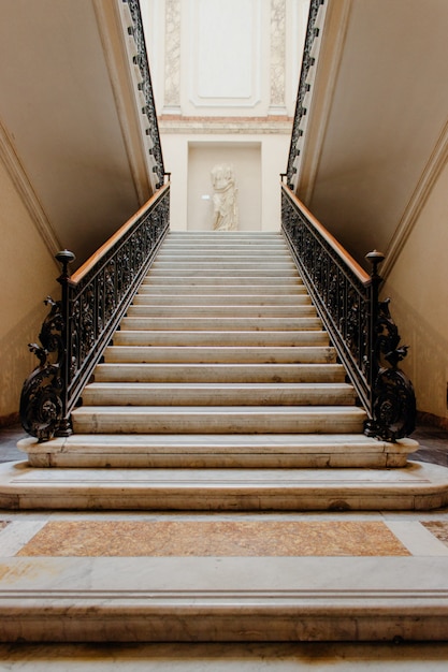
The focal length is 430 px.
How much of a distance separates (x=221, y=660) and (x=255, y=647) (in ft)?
0.37

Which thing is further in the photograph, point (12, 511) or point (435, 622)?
point (12, 511)

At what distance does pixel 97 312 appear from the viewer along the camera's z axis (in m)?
3.20

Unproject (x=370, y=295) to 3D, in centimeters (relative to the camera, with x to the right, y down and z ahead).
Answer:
(91, -25, 266)

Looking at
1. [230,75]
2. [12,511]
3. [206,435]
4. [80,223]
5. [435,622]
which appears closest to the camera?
[435,622]

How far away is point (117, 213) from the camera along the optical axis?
19.4 ft

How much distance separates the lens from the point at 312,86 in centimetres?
453

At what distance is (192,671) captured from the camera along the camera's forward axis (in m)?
1.13

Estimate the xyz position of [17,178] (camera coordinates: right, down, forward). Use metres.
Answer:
(-1.87, -1.43, 3.87)

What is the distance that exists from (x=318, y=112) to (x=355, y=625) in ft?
15.8

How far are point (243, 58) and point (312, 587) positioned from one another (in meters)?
10.1

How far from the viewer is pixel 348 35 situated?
3686 millimetres

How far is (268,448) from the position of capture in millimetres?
2238

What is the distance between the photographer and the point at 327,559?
1.50 meters

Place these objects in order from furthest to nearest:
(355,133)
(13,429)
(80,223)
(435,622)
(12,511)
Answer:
(80,223) > (355,133) > (13,429) > (12,511) > (435,622)

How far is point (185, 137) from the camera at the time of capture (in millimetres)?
8805

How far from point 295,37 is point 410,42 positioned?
6.85 m

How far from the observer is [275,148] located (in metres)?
8.73

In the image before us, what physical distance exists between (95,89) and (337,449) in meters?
3.90

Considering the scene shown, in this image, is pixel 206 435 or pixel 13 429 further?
pixel 13 429

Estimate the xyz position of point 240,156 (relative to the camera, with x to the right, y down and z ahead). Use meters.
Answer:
(0.34, -3.82, 9.05)

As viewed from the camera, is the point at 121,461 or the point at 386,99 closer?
the point at 121,461

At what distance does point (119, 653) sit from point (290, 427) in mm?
1549
